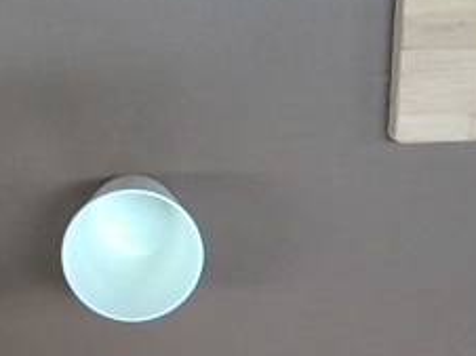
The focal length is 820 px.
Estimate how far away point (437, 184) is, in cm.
51.3
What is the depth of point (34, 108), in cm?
49.8
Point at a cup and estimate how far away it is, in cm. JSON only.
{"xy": [133, 251], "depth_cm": 48.1}
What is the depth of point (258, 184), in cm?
51.4
